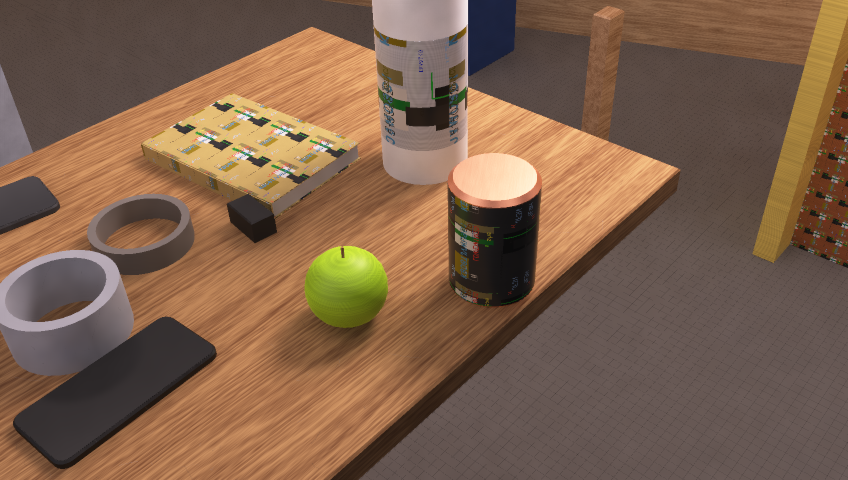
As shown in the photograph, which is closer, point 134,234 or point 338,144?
point 134,234

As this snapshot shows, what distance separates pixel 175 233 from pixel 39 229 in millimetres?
153

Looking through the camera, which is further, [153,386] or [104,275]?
[104,275]

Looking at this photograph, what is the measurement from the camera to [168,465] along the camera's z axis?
587mm

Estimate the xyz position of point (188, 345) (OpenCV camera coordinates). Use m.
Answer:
(-0.186, 0.083, 0.667)

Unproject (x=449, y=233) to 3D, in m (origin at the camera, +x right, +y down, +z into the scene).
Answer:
(0.021, -0.005, 0.686)

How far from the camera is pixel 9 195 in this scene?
837 millimetres

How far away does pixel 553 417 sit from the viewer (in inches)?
69.04

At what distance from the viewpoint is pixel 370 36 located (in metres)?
3.218

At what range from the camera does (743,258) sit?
2136mm

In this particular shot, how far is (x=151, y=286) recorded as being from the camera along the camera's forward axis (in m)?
0.736

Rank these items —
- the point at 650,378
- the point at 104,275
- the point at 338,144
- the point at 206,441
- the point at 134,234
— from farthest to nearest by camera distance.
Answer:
the point at 650,378, the point at 338,144, the point at 134,234, the point at 104,275, the point at 206,441

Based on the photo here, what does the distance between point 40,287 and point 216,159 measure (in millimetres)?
227

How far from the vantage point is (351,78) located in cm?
102.9

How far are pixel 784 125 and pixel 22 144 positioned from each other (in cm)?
223.8

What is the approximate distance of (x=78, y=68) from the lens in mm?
3072

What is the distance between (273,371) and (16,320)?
196 millimetres
